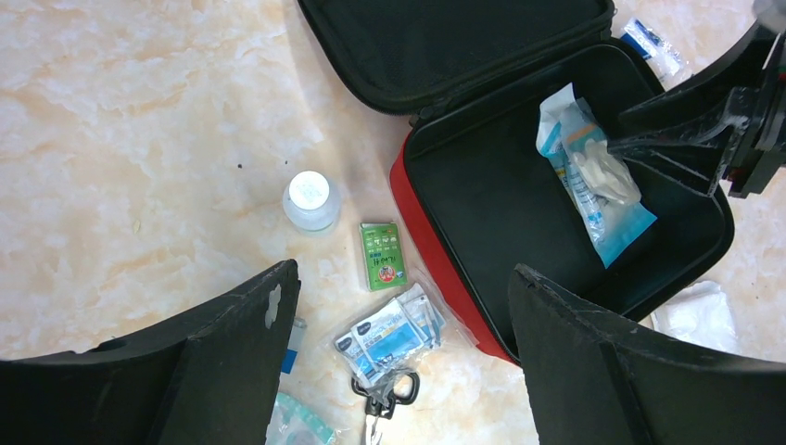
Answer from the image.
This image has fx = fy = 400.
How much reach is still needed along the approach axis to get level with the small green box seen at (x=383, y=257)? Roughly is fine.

13 centimetres

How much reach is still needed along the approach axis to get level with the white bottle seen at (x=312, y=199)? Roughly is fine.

12 centimetres

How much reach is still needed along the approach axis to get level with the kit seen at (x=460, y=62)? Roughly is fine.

24 centimetres

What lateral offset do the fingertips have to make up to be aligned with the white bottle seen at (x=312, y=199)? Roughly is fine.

6 centimetres left

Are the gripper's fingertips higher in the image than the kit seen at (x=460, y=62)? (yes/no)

No

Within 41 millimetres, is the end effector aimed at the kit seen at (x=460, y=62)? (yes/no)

No

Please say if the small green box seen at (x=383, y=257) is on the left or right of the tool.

Left

